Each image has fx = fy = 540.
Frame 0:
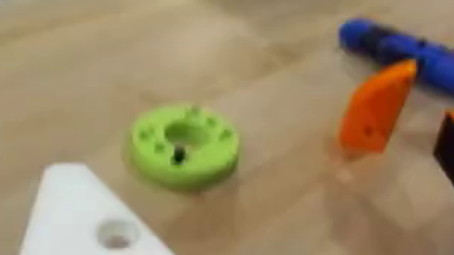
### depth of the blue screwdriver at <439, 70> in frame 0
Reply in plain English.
I'd say 22.6 in.

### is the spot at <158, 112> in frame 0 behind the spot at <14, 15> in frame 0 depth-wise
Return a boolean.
False

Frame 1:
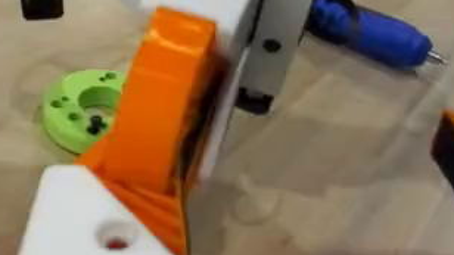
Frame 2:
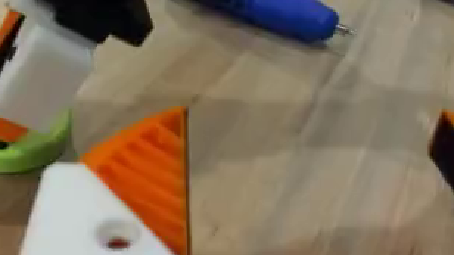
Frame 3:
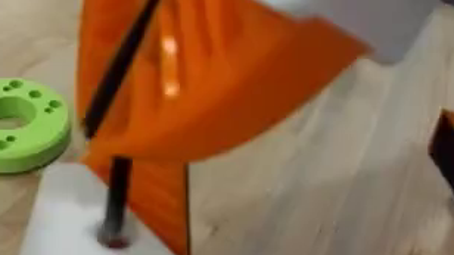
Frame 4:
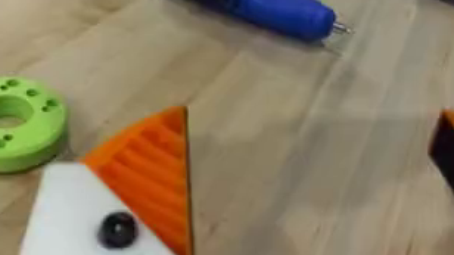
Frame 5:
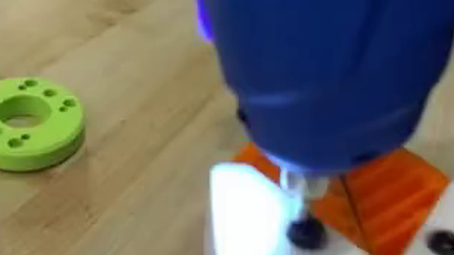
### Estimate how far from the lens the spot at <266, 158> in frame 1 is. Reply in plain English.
16.9 in, roughly.

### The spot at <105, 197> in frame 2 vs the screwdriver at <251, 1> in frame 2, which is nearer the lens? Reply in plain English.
The spot at <105, 197> in frame 2 is closer to the camera.

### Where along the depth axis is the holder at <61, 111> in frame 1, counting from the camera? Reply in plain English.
The holder at <61, 111> in frame 1 sits about 15.2 in away.

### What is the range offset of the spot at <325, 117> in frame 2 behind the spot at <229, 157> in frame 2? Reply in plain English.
by 2.8 in

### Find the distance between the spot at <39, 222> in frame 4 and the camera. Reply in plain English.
5.6 in or so.

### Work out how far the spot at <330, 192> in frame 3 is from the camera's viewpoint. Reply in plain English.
16.4 in.

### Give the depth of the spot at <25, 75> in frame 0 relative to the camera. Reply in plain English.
Estimated at 19.7 in.

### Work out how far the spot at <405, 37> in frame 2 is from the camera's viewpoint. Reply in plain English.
Looks like 25.9 in.

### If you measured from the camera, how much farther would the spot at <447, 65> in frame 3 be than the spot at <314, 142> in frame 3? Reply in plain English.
Around 6.4 in deeper.

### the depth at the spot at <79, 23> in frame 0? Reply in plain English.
The camera is 23.7 in from the spot at <79, 23> in frame 0.

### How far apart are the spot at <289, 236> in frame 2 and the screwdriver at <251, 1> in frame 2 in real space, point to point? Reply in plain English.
roughly 11.4 in

